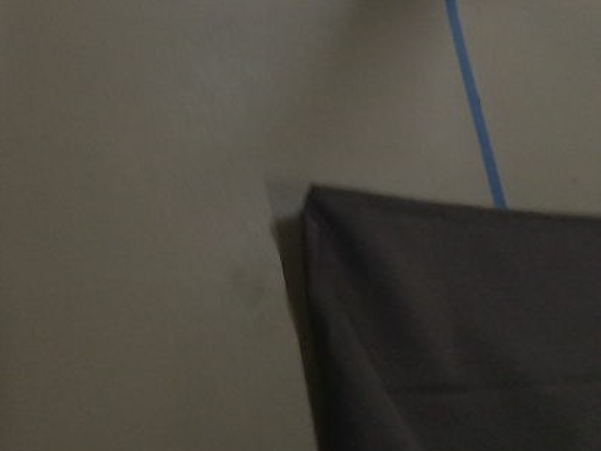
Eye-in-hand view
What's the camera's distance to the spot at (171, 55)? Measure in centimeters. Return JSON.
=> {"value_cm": 37.8}
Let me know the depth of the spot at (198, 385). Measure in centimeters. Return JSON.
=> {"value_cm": 30.0}
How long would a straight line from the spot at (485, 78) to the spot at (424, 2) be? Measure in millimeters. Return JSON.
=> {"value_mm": 70}
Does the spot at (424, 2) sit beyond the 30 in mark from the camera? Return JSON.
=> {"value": false}
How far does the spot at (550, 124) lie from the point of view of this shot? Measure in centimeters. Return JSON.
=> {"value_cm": 49.8}
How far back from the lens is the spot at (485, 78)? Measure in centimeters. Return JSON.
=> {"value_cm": 49.0}
